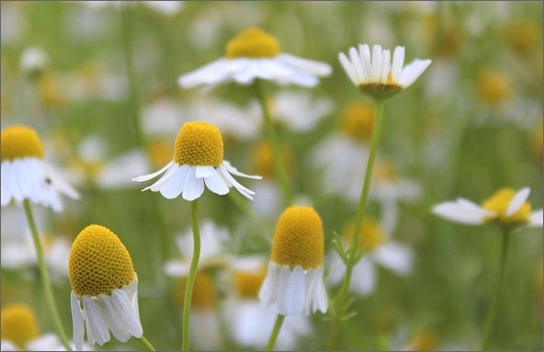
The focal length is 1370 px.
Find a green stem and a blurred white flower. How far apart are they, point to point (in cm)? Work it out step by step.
Green stem: at (358, 221), depth: about 18.1 cm
Blurred white flower: at (371, 257), depth: about 29.7 cm
Gap across the image: about 1.6 cm
Depth gap = 29.7 - 18.1 = 11.6 cm
Distance = sqrt(gap across the image^2 + depth gap^2) = sqrt(1.6^2 + 11.6^2) = 11.7 cm
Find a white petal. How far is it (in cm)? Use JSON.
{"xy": [152, 175], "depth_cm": 17.0}
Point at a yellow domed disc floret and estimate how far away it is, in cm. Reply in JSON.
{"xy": [98, 262], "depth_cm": 16.3}
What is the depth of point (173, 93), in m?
0.369
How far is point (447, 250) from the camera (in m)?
0.278
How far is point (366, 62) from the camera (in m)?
0.189
